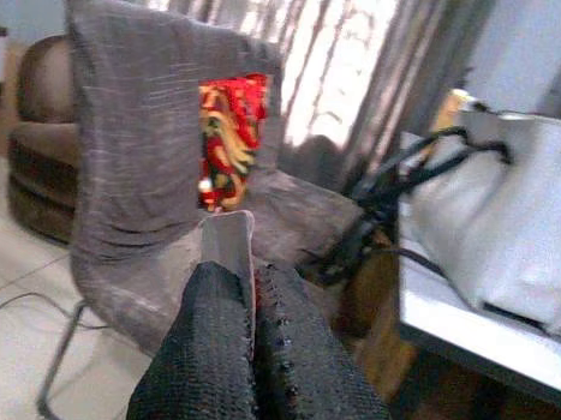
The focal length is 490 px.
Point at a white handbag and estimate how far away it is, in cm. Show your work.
Position in the image: (505, 228)
Edges: (501, 114), (501, 309)
Size in pixels = 309 - 114 = 195 px
True size ≈ 19.3 cm
Distance = focal length * true size / size in pixels = 490 * 19.3 / 195 = 48.5 cm
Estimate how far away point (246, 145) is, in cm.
134.8
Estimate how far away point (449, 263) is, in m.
0.523
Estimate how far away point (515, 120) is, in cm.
45.8
